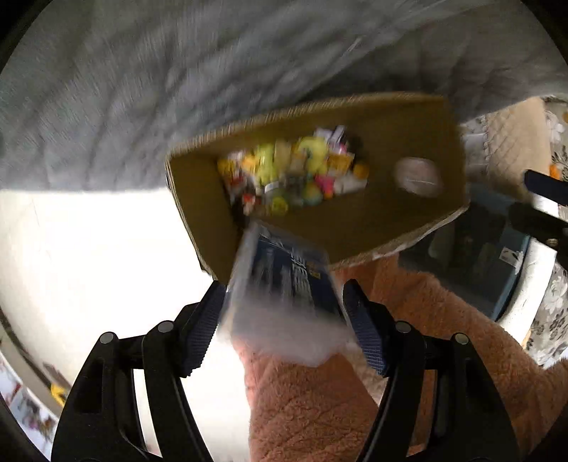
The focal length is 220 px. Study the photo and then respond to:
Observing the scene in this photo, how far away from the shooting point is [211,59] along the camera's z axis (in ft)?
0.301

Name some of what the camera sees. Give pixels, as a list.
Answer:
- floral sofa [554, 319]
- blue dental floss box [287, 280]

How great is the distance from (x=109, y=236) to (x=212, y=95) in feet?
2.190

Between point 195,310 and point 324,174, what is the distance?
510mm

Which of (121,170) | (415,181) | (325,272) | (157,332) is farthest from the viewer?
(415,181)

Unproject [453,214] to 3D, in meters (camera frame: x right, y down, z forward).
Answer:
(0.254, -0.025, 0.260)

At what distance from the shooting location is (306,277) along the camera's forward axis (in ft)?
0.371

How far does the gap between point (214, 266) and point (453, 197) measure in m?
0.379

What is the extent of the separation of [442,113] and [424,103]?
3.5 cm

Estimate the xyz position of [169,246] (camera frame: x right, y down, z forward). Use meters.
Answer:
(-0.355, 0.048, 0.602)

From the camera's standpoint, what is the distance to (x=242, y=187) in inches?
19.73

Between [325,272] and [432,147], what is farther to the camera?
[432,147]

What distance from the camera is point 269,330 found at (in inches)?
3.54

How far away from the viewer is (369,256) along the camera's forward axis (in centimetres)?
24.9

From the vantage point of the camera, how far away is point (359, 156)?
547mm

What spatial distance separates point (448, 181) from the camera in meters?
0.287

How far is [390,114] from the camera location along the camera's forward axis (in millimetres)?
356

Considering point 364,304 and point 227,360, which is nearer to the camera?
point 364,304
